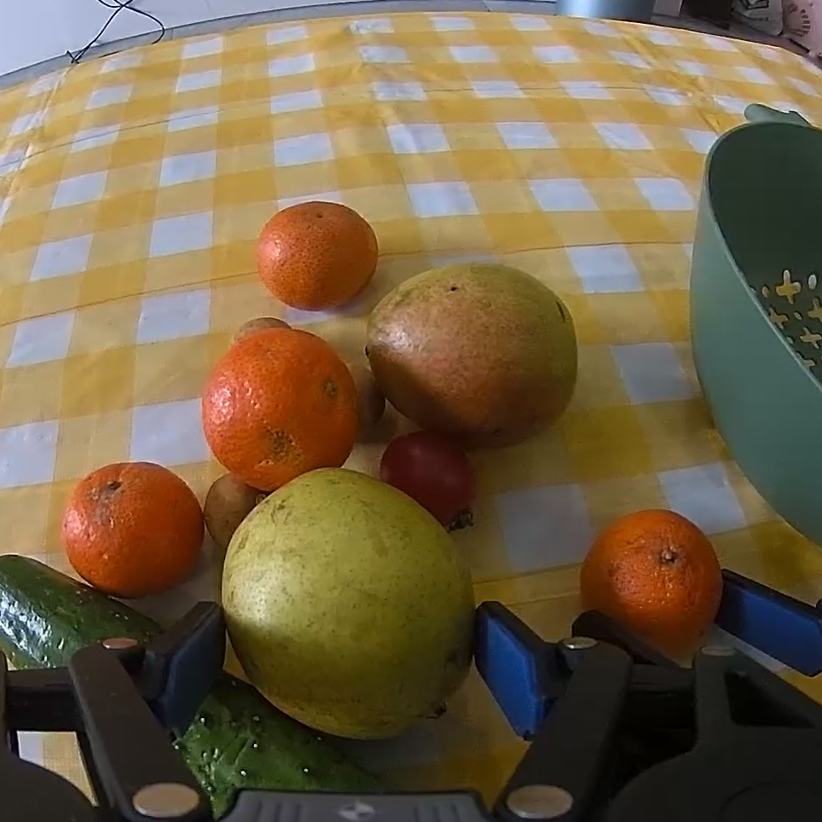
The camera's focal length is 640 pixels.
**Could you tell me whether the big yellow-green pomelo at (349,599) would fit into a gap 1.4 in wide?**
no

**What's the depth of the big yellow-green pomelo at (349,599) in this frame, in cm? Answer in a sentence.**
From the lens, the big yellow-green pomelo at (349,599) is about 13.1 cm away.

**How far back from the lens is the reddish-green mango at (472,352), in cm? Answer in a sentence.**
Looking through the camera, the reddish-green mango at (472,352) is about 17.9 cm away.

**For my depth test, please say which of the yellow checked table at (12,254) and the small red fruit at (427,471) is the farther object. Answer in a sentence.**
Between the yellow checked table at (12,254) and the small red fruit at (427,471), the object deeper in the scene is the yellow checked table.

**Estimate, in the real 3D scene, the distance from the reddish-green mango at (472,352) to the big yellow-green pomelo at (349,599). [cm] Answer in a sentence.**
Going straight from the reddish-green mango at (472,352) to the big yellow-green pomelo at (349,599) covers 8.5 cm.

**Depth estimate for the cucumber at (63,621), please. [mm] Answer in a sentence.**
Measured from the camera, the cucumber at (63,621) is 163 mm away.

